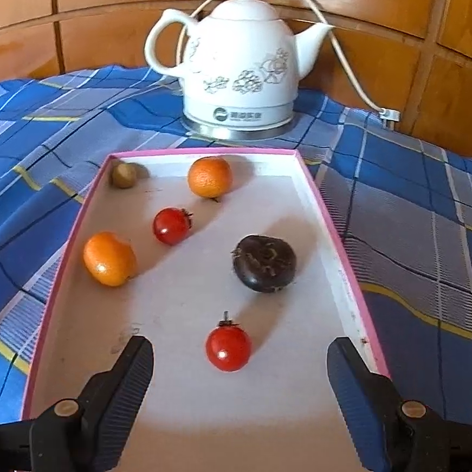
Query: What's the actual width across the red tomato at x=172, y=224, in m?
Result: 0.030 metres
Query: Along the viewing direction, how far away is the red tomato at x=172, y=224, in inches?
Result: 9.6 inches
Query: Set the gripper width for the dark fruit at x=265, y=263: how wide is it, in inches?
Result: 1.7 inches
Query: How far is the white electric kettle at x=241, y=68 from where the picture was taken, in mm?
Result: 330 millimetres
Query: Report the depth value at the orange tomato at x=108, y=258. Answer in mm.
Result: 206 millimetres
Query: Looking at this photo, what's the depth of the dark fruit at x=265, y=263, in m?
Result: 0.214 metres
